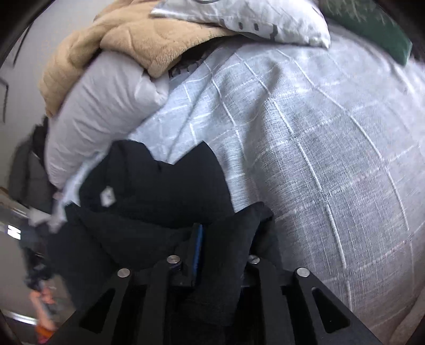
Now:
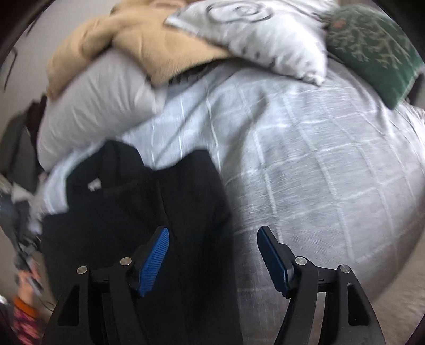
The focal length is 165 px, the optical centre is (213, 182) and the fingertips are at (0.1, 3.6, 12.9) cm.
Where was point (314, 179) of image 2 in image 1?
[355, 142]
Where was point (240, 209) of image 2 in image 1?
[276, 190]
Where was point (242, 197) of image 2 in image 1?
[277, 174]
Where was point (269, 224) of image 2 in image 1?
[316, 202]
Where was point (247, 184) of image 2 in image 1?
[280, 159]
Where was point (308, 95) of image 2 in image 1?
[320, 58]
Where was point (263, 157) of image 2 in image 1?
[290, 126]
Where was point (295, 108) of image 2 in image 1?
[311, 71]
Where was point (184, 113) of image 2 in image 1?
[191, 99]
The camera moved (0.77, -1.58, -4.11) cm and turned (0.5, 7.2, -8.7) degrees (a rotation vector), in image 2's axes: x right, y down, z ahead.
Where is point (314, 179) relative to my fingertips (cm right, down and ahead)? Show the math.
Same point in image 1: (355, 142)
Lens distortion: too large to triangulate
Estimated depth ≈ 17.5 cm
Right of the camera ≈ 12.4 cm
Down from the camera ≈ -0.4 cm
From the fingertips = (right, down, depth) − fingertips = (12.4, -0.4, 17.5) − (0.1, 3.6, 12.9) = (12.3, -4.0, 4.6) cm
Would closing now pinch that exact spot? no
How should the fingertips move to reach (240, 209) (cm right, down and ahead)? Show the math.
Same point in image 1: (276, 190)
Lens distortion: too large to triangulate
Estimated depth ≈ 20.3 cm
Right of the camera = (x − centre x) × depth ÷ focal length = (240 − 213) × 20.3 ÷ 165 = 3.3 cm
Down from the camera = (y − centre y) × depth ÷ focal length = (209 − 182) × 20.3 ÷ 165 = 3.3 cm
From the fingertips = (right, down, depth) − fingertips = (3.3, 3.3, 20.3) − (0.1, 3.6, 12.9) = (3.2, -0.3, 7.4) cm
Would closing now pinch that exact spot? no
